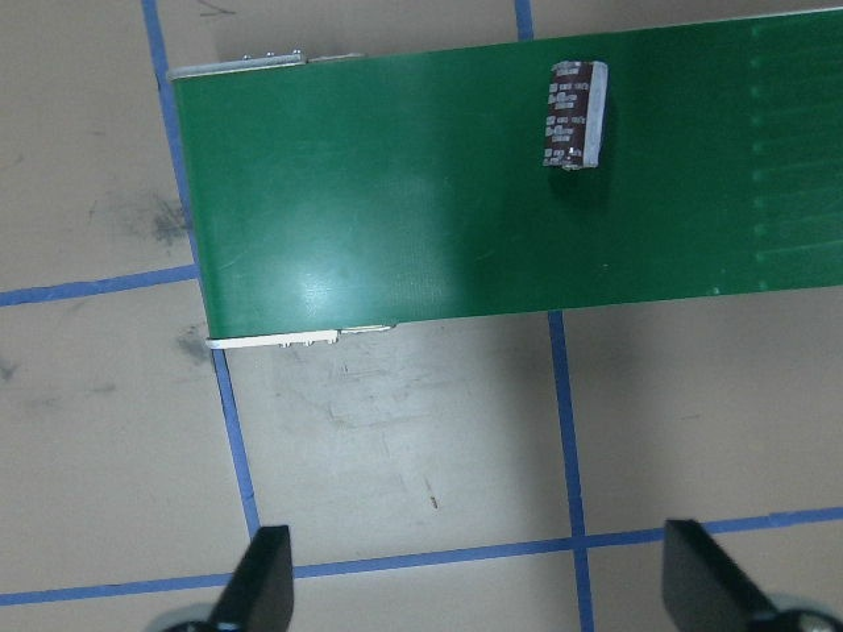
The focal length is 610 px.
Depth aside, aligning with the green conveyor belt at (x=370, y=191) needs a move of 4.4 cm to the left and 11.0 cm up.
The forward distance from the fingertips along the approach axis to the green conveyor belt is 20.3 cm.
